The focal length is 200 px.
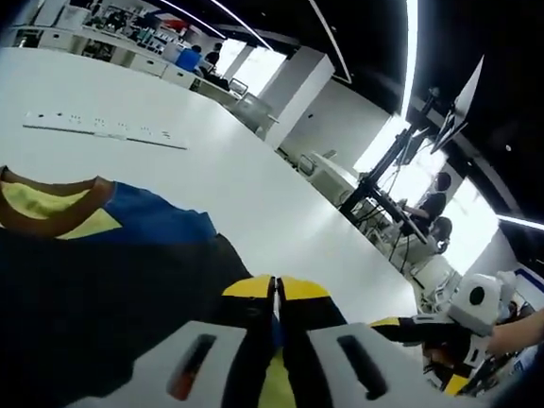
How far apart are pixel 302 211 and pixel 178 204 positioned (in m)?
0.270

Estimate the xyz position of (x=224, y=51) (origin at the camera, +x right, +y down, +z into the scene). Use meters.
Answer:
(-1.670, -5.201, 5.219)

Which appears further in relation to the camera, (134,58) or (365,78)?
(365,78)

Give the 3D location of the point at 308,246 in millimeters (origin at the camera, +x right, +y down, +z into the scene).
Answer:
(56, 67, 303)

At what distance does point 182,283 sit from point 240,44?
724.0 cm

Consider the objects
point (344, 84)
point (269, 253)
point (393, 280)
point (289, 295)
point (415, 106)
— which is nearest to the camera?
point (289, 295)

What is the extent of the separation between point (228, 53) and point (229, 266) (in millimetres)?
7254

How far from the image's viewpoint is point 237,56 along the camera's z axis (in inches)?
198.52

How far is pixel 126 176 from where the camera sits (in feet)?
0.555

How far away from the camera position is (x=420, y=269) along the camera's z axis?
3.388 meters

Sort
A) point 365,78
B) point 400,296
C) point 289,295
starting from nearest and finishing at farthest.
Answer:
point 289,295 < point 400,296 < point 365,78

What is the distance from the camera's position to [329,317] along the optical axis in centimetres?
7.1

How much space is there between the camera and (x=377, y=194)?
71.6 centimetres

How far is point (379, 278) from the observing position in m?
0.375

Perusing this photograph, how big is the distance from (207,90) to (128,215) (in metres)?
2.572

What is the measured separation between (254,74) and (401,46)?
4203 mm

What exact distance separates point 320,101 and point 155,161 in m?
5.195

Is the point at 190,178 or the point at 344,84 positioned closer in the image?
the point at 190,178

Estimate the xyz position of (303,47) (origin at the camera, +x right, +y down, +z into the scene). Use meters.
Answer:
(0.712, -3.501, 3.427)

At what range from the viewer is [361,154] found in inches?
165.58

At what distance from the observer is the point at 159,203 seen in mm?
168

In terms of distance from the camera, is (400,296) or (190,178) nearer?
(190,178)

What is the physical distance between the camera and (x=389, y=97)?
3.477 m
